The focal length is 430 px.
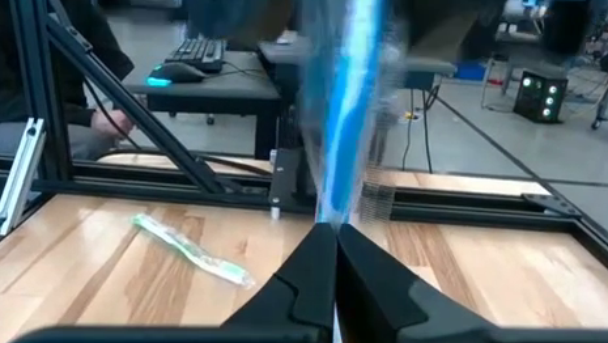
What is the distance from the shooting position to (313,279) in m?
0.074

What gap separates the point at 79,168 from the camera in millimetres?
612

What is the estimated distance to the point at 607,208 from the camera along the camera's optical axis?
281.4 cm

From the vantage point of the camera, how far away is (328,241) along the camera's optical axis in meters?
0.092

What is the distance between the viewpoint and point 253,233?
0.533 meters

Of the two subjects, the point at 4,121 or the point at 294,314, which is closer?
the point at 294,314

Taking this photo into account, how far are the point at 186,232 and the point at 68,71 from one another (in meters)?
0.258

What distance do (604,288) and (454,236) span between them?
0.565 ft

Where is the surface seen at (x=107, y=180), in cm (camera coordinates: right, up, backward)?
(-28.0, -1.2, -59.5)

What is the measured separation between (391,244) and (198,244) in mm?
240

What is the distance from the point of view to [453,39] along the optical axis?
14.5cm

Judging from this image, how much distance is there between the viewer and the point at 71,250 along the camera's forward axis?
46.4 centimetres

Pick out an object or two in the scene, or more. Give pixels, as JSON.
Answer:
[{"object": "wrapped toothbrush", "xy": [332, 214]}, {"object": "clear wrapper", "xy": [347, 87]}]

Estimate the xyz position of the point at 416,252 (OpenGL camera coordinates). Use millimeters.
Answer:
(139, -100, -531)

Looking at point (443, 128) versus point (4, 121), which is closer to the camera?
point (4, 121)

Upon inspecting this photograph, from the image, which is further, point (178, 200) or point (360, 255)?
point (178, 200)

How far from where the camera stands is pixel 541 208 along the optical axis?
0.636 metres

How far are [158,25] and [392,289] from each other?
0.424ft
